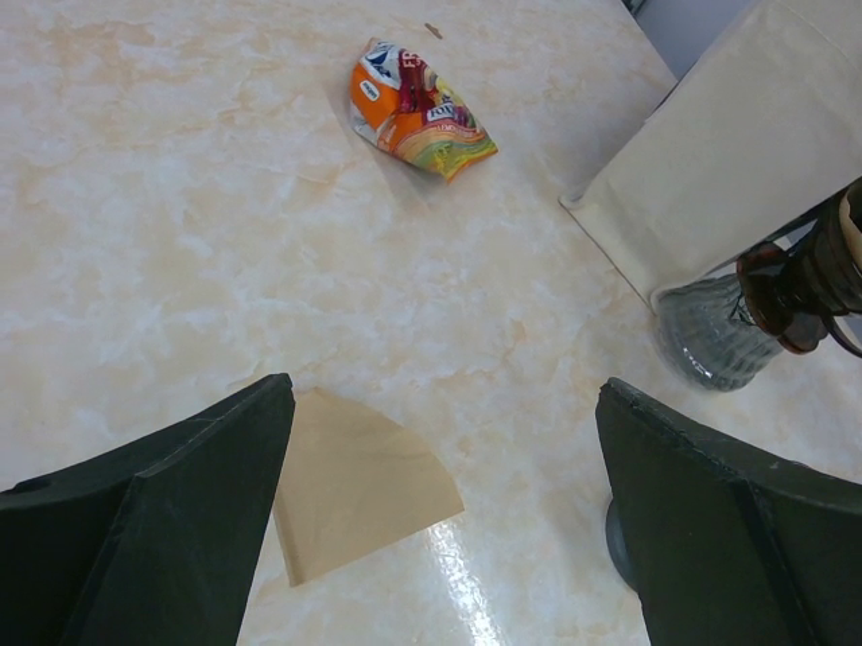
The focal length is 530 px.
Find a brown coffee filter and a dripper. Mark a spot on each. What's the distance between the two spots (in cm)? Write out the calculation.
Brown coffee filter: at (358, 477), depth ≈ 33.4 cm
Dripper: at (785, 279), depth ≈ 39.4 cm
Gap across the image ≈ 34.0 cm
Depth gap = 39.4 − 33.4 = 6.0 cm
Straight-line distance = √(gap across the image² + depth gap²) = √(34.0² + 6.0²) = 34.5 cm
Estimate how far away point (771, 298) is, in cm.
40.4
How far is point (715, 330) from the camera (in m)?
0.443
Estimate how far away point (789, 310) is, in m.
0.399
